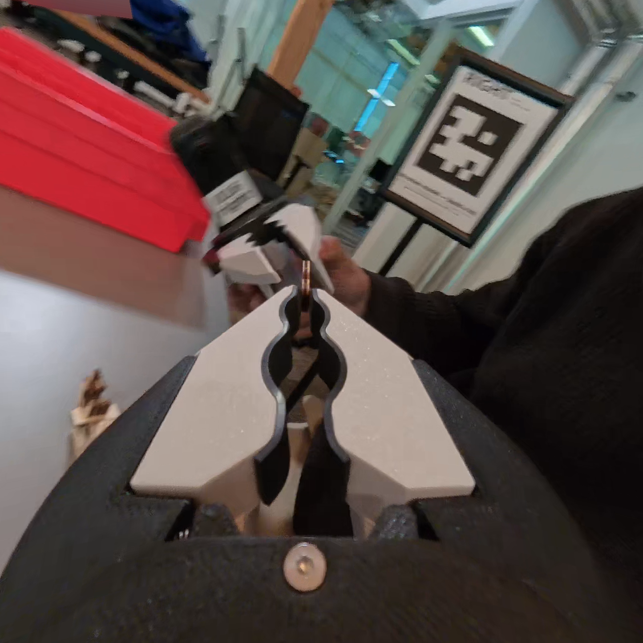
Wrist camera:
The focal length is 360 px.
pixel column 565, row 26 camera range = 259.0 centimetres
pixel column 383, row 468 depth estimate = 6.8 centimetres
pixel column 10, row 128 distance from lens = 30.2 centimetres
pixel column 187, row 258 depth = 42.5 centimetres
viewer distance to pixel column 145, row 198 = 36.6 centimetres
